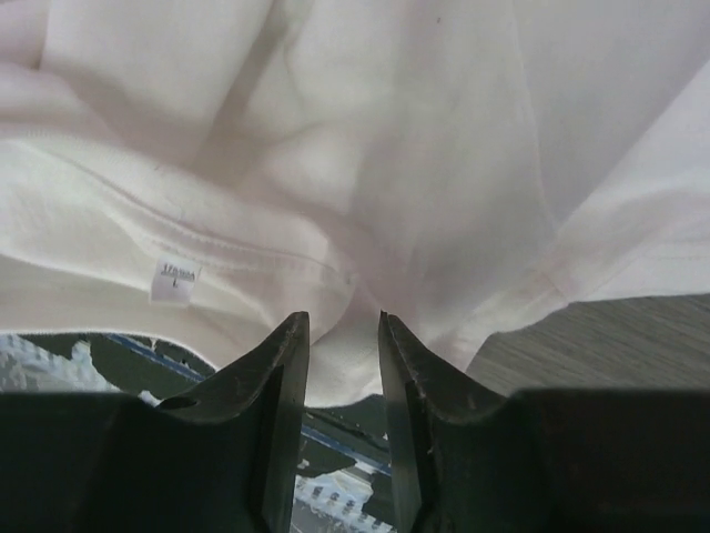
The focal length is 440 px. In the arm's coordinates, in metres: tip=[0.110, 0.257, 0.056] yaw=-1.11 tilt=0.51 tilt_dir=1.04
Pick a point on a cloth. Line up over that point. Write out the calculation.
Cloth: pixel (462, 167)
Where the gripper would land: (352, 306)
Gap right in the picture ≈ 0.033 m
Gap up in the picture ≈ 0.047 m
Picture right, in the arm's axes = (cos(yaw), sin(yaw)) = (cos(-1.11), sin(-1.11)) = (0.445, -0.896)
Picture up, in the arm's axes = (-sin(yaw), cos(yaw)) = (0.896, 0.445)
Move = gap right · picture right + gap up · picture up = 0.033 · (0.445, -0.896) + 0.047 · (0.896, 0.445) = (0.057, -0.009) m
Goal = tip + move = (0.110, 0.257) + (0.057, -0.009) = (0.167, 0.248) m
Length of the move = √(0.057² + (-0.009)²) = 0.058 m
Already lined up (within 0.02 m)? 0.058 ≥ 0.02, so no
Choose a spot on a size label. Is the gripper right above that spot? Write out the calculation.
Size label: pixel (175, 272)
Where the gripper would land: (352, 306)
Gap right in the picture ≈ -0.055 m
Gap up in the picture ≈ 0.018 m
Picture right, in the arm's axes = (cos(yaw), sin(yaw)) = (cos(-1.11), sin(-1.11)) = (0.445, -0.896)
Picture up, in the arm's axes = (-sin(yaw), cos(yaw)) = (0.896, 0.445)
Move = gap right · picture right + gap up · picture up = -0.055 · (0.445, -0.896) + 0.018 · (0.896, 0.445) = (-0.008, 0.057) m
Goal = tip + move = (0.110, 0.257) + (-0.008, 0.057) = (0.102, 0.314) m
Length of the move = √((-0.008)² + 0.057²) = 0.058 m
Lined up (within 0.02 m)? 0.058 ≥ 0.02, so no
